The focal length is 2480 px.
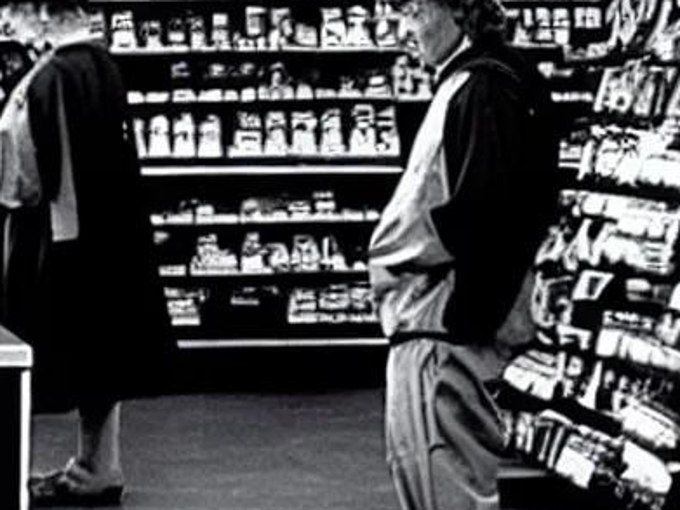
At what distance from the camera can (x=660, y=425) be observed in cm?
537

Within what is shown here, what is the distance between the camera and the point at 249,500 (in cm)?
919

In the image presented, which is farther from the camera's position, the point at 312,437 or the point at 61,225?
the point at 312,437

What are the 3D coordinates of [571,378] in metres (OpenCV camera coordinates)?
(0.77, 0.41, 8.29)

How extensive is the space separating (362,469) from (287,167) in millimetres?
3429

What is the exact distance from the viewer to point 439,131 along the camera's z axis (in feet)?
17.9

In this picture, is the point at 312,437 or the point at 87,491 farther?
the point at 312,437

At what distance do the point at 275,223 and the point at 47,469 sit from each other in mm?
3554

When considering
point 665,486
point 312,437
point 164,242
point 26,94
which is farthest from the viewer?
point 164,242

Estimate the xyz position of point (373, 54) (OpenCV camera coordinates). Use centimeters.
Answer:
(18, -108, 1345)

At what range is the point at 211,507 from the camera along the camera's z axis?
9025mm

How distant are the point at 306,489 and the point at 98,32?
4.14 m

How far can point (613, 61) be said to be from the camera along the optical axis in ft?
26.1

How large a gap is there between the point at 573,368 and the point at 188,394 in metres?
4.80

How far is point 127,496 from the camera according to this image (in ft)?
30.2

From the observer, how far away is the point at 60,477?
907cm

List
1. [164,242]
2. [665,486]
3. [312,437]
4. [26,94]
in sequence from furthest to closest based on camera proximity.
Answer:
1. [164,242]
2. [312,437]
3. [26,94]
4. [665,486]

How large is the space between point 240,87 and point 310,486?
4139 millimetres

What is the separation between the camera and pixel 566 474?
8.11 metres

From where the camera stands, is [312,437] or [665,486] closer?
[665,486]

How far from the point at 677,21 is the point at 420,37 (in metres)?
0.97

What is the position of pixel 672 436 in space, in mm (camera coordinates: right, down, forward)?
(705, 384, 5288)

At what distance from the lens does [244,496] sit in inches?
365
